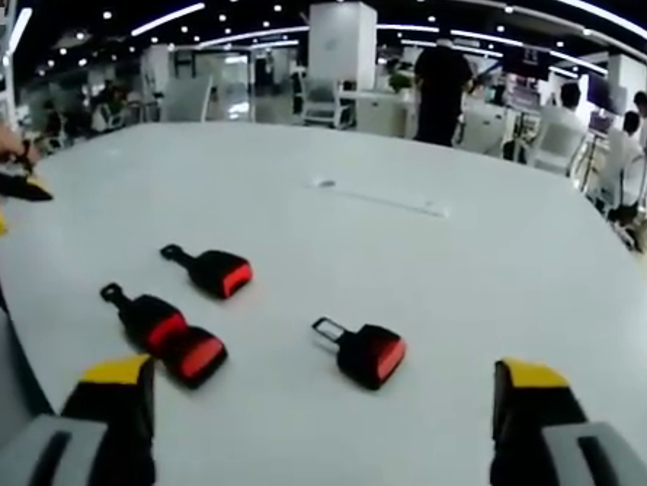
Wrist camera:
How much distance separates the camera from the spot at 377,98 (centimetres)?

286.0 centimetres

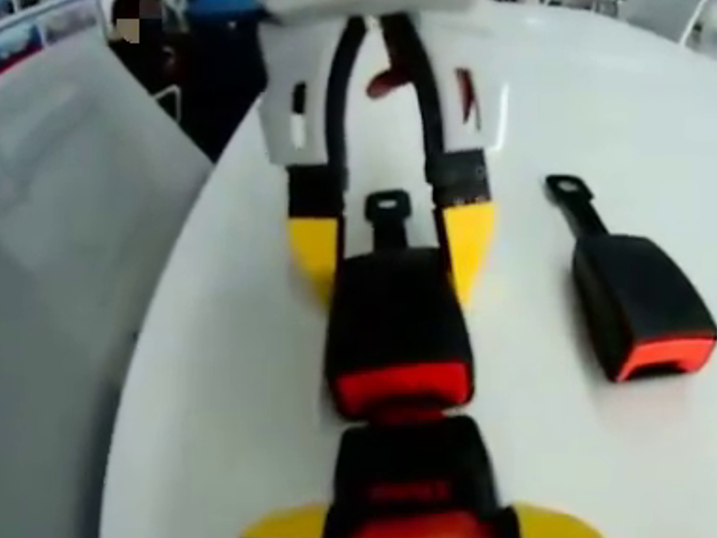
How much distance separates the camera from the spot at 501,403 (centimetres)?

13.7 centimetres

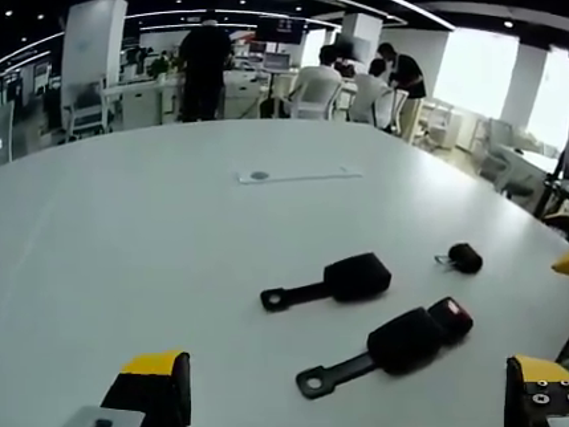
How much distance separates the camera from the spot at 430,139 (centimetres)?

391.7 centimetres

